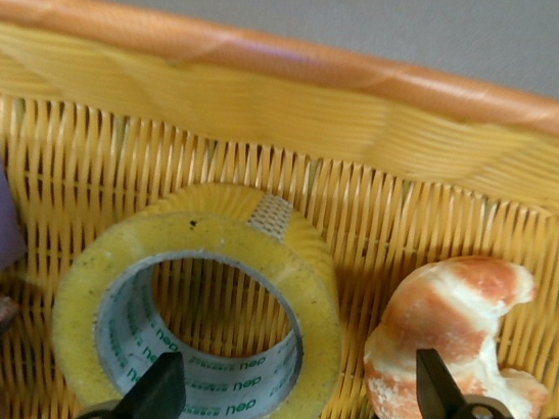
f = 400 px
[request] Which way does the yellow basket located at [414, 165] need to move, left or right, to be horizontally centred in the photo?
[reply] left
[request] Compared to the yellow basket located at [414, 165], is the tape located at [253, 404] more to the left or to the right in this photo?
[reply] left
[request] Which is it in the photo: is the yellow basket located at [414, 165] up or down from the tape located at [253, 404]?
[reply] up
